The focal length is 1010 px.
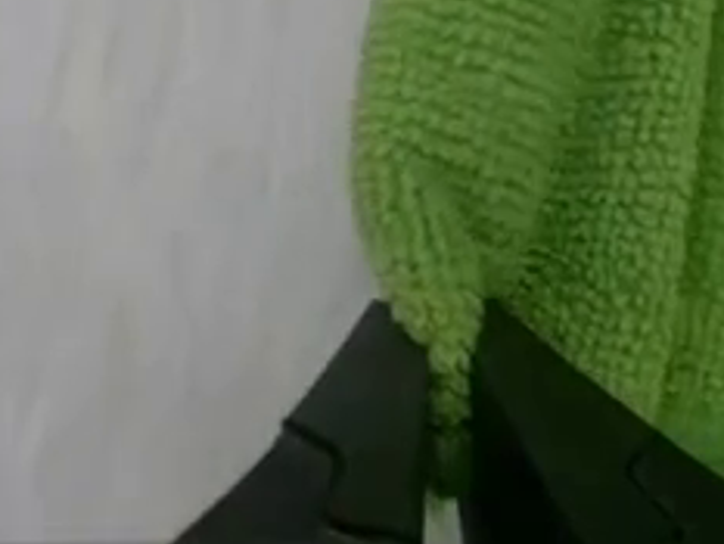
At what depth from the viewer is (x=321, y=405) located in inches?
3.11

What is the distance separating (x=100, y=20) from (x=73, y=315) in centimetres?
4.3

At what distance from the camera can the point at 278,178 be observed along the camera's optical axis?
0.138 m

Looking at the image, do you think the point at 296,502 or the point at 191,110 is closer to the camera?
the point at 296,502

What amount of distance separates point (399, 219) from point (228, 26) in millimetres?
56

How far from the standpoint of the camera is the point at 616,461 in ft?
0.233

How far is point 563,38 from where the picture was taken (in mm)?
103

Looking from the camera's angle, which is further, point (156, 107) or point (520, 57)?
point (156, 107)

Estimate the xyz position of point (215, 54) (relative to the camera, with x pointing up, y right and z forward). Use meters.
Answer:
(0.031, -0.021, 0.141)

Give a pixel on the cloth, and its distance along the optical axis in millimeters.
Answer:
(554,69), 103 millimeters

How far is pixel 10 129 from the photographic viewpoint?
0.486 feet

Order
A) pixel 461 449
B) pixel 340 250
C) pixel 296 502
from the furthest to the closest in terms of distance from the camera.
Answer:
pixel 340 250 > pixel 461 449 > pixel 296 502

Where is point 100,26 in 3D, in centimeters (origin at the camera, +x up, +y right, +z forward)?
(3.6, -3.9, 14.5)

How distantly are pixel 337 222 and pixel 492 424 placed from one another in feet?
0.183

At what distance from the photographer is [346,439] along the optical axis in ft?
0.241

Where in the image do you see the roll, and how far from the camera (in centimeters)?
[439,315], 9.5 centimeters

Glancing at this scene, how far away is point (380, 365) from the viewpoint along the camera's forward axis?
8.7cm

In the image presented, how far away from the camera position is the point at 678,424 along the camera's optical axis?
10.9cm

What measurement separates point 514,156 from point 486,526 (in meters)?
0.036
